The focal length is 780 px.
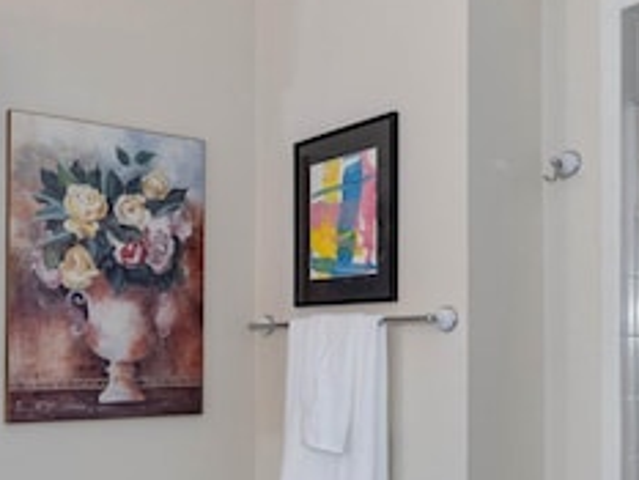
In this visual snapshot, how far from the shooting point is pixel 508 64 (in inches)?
94.1

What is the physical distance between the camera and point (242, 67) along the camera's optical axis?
9.56 ft

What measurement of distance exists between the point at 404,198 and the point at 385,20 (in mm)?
544

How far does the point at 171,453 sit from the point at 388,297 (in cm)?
88

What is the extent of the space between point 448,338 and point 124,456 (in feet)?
3.51

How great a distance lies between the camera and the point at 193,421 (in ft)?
8.53

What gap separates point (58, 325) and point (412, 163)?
1135mm

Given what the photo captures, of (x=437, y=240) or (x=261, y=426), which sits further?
(x=261, y=426)

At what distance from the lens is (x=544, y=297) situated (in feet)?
7.88

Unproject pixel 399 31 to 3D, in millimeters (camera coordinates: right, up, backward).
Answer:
(198, 577, -2472)

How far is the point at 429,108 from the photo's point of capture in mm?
2348

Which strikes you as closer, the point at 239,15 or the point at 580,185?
the point at 580,185

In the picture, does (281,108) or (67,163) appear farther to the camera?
(281,108)

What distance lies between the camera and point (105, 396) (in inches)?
93.3

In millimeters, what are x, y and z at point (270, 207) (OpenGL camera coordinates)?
(-188, 106, -2817)

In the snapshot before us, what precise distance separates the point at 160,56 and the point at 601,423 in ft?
5.75

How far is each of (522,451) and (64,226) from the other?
4.87 feet

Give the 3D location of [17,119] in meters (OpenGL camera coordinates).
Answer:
(-0.90, 0.36, -2.28)

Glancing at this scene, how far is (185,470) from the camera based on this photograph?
2555mm

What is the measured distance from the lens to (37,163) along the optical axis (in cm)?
231

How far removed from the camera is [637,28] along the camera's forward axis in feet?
7.91
